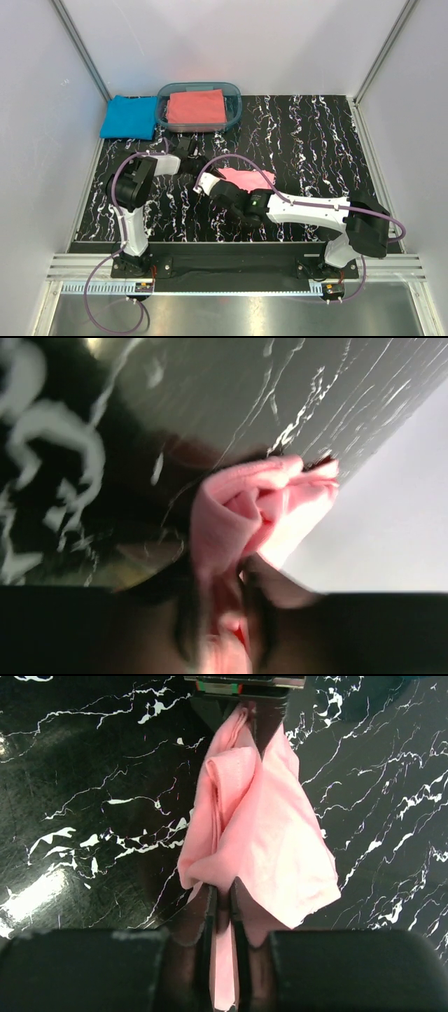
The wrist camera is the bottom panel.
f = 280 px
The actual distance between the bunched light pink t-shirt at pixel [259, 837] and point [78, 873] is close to 15 cm.
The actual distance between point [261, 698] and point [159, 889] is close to 17 cm.
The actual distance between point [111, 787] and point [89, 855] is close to 6 cm.
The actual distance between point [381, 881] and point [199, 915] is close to 38 cm.
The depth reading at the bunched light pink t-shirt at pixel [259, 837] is 23 cm.
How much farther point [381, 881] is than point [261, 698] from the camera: 22 cm.
